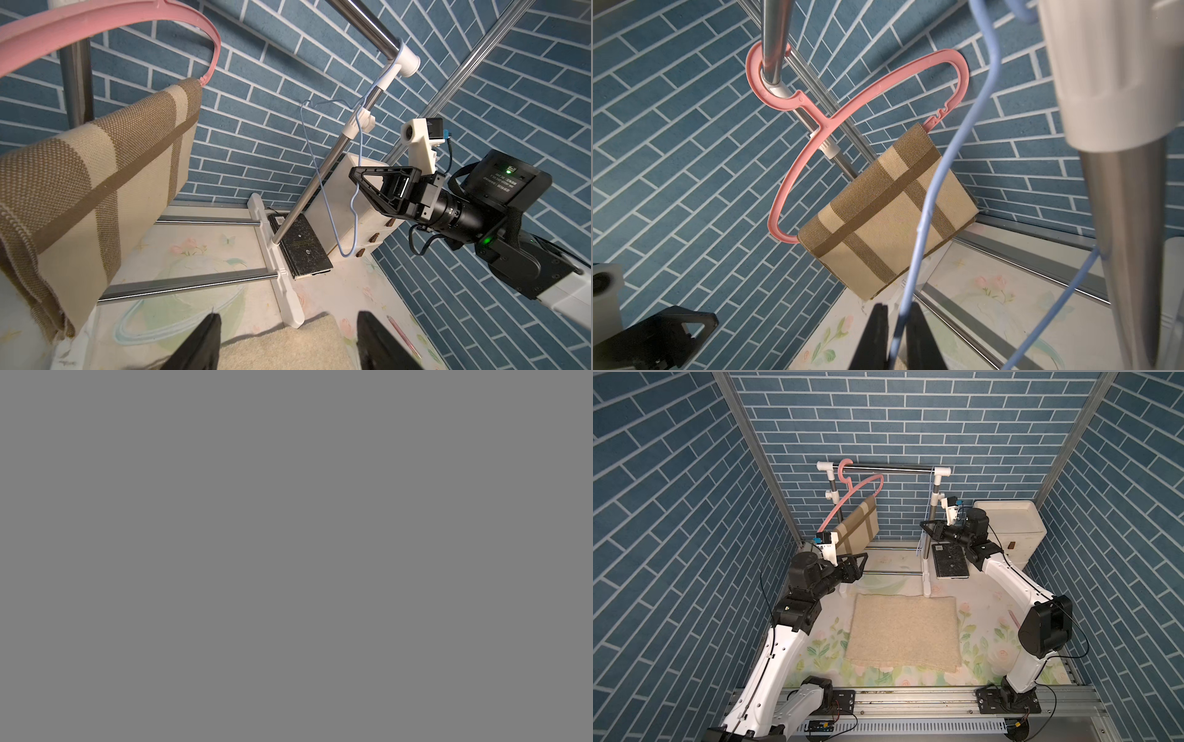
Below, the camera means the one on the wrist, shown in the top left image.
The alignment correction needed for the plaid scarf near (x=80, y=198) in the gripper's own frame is 0.181 m left and 0.007 m up.
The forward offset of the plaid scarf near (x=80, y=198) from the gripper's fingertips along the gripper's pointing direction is 0.098 m.
